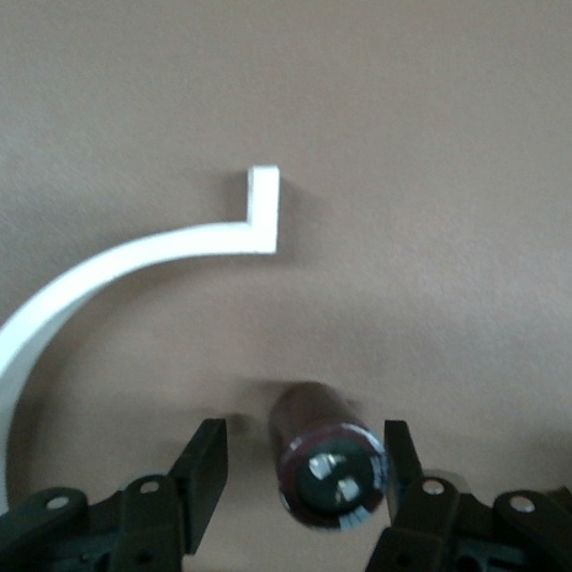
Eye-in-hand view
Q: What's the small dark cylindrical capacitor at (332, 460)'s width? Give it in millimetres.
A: 28 mm
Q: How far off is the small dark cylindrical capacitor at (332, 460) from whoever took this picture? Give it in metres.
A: 0.122 m
